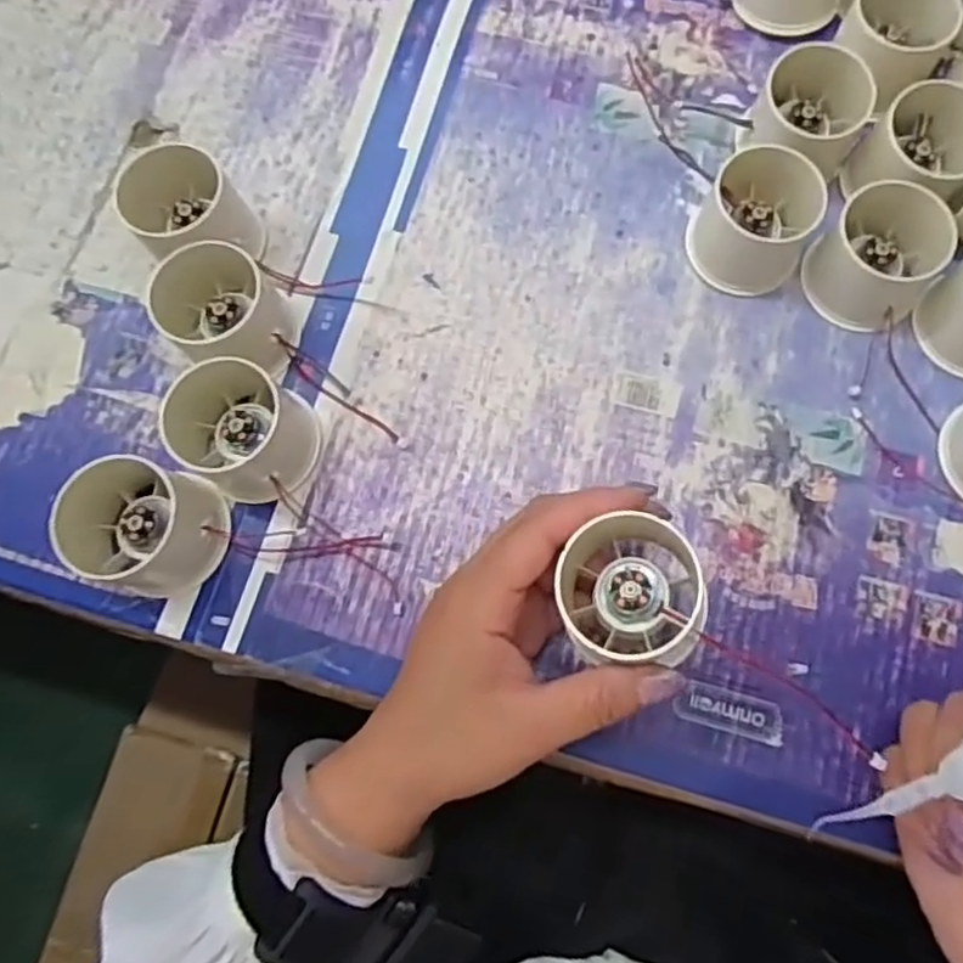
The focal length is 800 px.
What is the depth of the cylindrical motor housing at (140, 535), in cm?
34.2
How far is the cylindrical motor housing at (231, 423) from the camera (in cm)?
35.6
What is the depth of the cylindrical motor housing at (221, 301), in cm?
37.6
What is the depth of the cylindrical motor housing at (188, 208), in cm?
39.3
